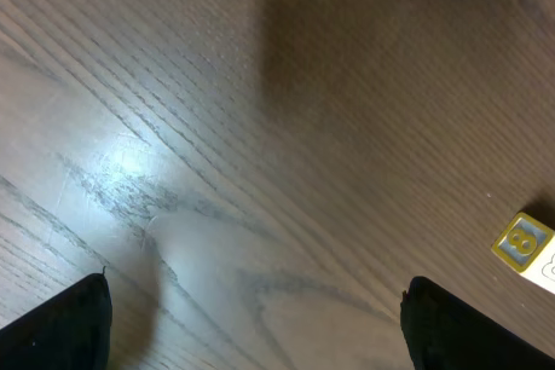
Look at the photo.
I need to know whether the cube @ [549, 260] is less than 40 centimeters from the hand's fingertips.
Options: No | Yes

Yes

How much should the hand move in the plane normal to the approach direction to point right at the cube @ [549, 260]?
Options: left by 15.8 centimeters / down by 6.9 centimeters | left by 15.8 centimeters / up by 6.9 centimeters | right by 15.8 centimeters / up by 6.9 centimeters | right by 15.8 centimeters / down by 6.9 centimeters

right by 15.8 centimeters / down by 6.9 centimeters

